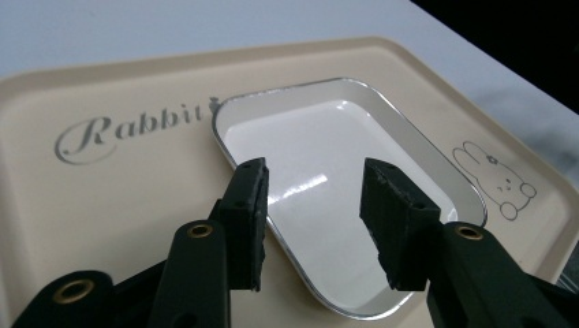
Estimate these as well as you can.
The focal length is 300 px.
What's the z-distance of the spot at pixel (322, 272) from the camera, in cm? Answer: 16.4 cm.
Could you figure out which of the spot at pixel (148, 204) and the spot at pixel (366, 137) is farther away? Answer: The spot at pixel (366, 137).
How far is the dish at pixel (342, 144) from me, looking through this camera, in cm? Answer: 23.4 cm.
